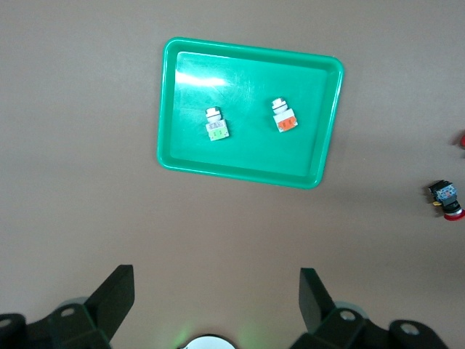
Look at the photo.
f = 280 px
Estimate the green tray's real width, not how big it looks in the image. Measure in cm. Just the number.
=> 33.8
